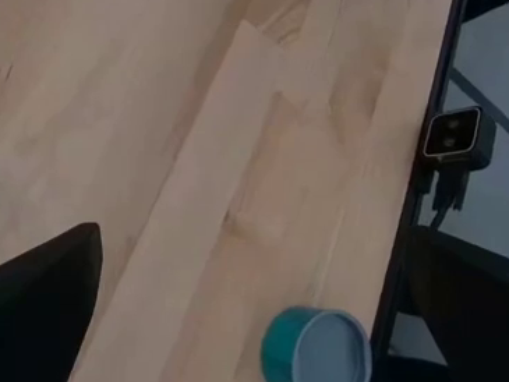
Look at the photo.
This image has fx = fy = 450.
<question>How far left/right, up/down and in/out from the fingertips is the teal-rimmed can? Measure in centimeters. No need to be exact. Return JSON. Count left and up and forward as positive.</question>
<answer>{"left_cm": -5, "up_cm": -15, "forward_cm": 13}</answer>
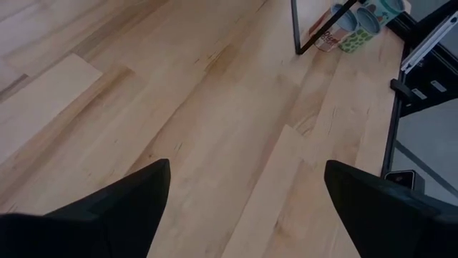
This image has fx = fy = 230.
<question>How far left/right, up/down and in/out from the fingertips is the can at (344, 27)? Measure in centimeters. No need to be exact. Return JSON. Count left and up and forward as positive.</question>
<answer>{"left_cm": -19, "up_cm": 9, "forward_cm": 34}</answer>
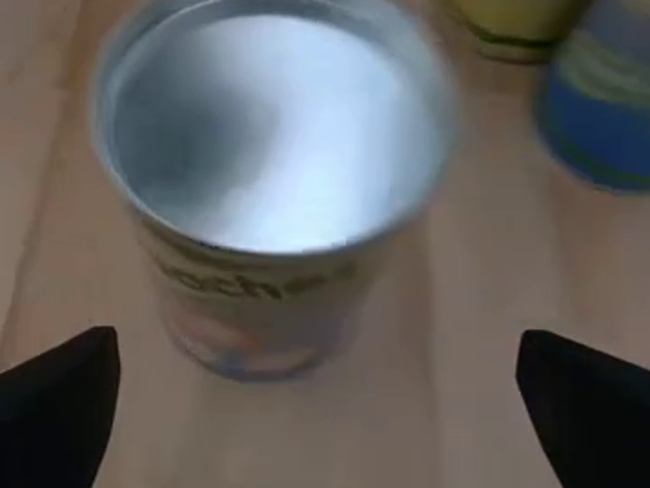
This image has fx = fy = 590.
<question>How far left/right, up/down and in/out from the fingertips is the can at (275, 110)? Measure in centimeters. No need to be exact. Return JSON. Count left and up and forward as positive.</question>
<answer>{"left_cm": 1, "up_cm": 4, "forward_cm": 2}</answer>
